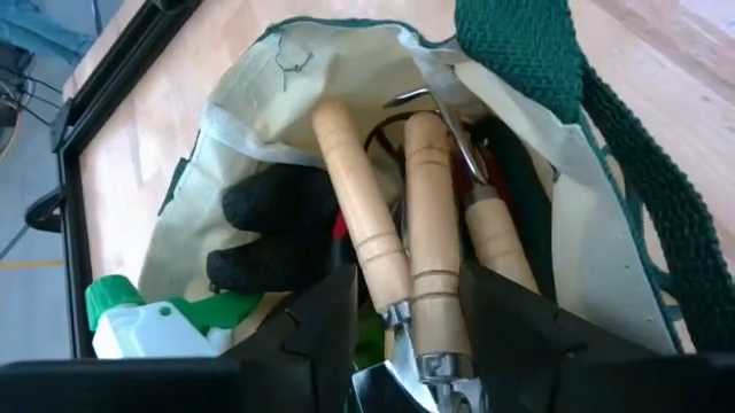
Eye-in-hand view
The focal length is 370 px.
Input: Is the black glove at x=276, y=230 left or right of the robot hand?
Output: left
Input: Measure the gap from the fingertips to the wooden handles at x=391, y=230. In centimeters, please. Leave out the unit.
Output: 2.1
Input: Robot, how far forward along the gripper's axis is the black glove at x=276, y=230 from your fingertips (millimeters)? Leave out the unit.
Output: 49
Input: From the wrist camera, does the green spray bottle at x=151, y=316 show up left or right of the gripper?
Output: left
